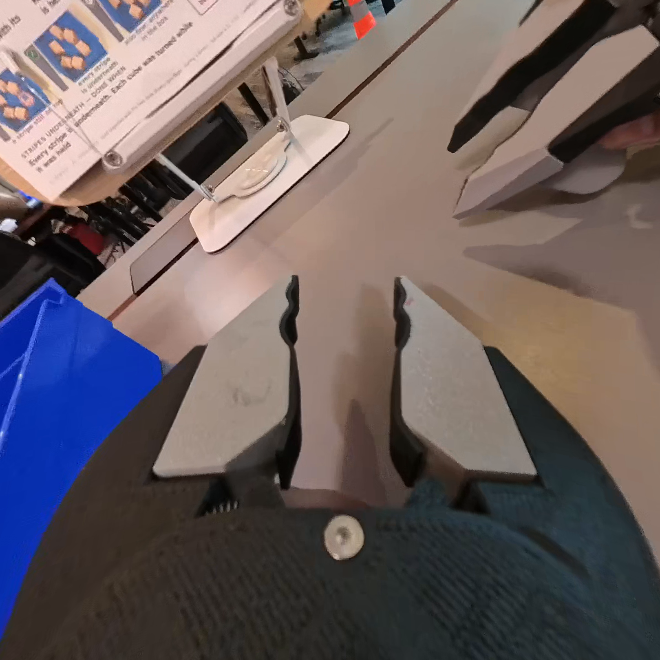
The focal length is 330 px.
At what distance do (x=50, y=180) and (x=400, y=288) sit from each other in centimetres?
30.1

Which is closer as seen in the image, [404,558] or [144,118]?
[404,558]

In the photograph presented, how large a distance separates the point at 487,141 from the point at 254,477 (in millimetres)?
281

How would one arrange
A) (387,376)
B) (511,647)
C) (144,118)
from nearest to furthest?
(511,647) < (387,376) < (144,118)

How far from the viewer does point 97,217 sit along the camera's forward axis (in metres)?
1.648

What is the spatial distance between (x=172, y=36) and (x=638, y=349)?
36.7 cm

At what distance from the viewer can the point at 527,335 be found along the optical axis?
155mm

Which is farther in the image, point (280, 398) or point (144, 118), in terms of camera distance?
point (144, 118)

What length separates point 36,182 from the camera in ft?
0.859

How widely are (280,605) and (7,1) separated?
38.6cm

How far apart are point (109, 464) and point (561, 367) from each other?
16.3cm

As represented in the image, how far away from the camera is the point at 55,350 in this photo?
0.206 metres

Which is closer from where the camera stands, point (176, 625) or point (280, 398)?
point (176, 625)

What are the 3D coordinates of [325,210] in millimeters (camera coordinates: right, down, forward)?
(-3, -116, 307)

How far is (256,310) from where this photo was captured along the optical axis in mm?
109

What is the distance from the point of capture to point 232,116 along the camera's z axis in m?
1.702

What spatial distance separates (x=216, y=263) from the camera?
36.6cm

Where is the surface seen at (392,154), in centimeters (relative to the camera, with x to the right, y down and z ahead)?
(6.1, -16.8, 29.7)

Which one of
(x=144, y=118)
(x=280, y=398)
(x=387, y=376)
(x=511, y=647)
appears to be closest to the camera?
(x=511, y=647)

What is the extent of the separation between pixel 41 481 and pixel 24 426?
0.027m

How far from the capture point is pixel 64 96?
251 millimetres

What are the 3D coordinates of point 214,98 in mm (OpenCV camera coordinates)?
(-98, -200, 274)

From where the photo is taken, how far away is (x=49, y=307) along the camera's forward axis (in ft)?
0.748
